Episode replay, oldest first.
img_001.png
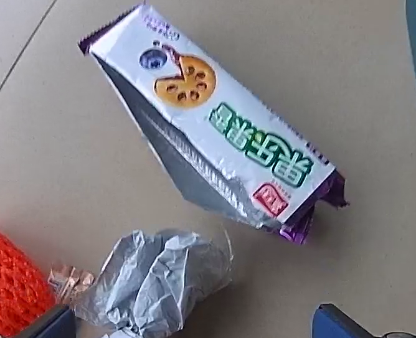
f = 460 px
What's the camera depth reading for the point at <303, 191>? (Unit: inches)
9.6
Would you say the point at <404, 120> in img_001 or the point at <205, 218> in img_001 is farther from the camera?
point at <404, 120> in img_001
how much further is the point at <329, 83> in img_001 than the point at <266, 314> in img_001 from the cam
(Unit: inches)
2.9
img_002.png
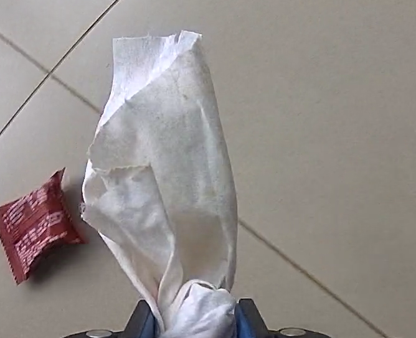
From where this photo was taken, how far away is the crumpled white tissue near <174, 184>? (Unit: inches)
5.0
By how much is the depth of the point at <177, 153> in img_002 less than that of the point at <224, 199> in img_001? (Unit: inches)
5.1
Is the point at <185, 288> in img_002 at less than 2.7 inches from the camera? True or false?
false
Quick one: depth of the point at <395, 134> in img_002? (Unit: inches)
11.2
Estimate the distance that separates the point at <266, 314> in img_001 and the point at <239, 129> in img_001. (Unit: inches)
4.5
